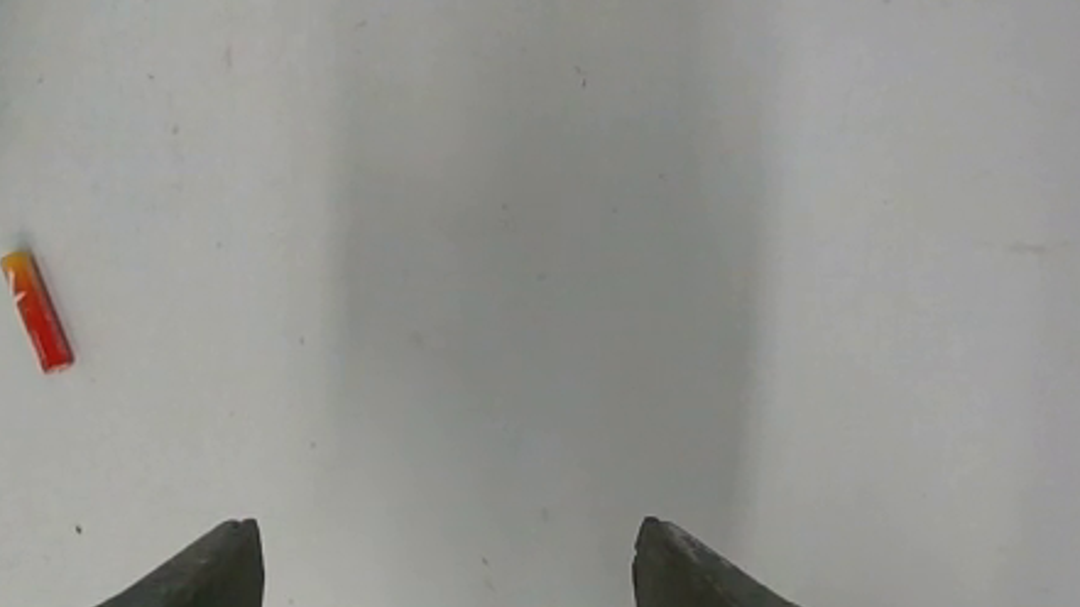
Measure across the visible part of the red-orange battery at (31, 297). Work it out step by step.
Actual size ≈ 4.4 cm
Endpoints: (13, 252), (60, 368)
Size in pixels = √((60 - 13)² + (368 - 252)²) = 125 px
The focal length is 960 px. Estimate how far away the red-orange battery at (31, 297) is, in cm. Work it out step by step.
Distance = focal length × actual size / size in pixels = 960 × 4.4 / 125 = 33.8 cm
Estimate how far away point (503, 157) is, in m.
0.273
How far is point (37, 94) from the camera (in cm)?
32.5
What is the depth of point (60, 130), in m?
0.324
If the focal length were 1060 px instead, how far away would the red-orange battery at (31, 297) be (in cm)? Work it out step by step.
Distance = focal length × actual size / size in pixels = 1060 × 4.4 / 125 = 37.3 cm
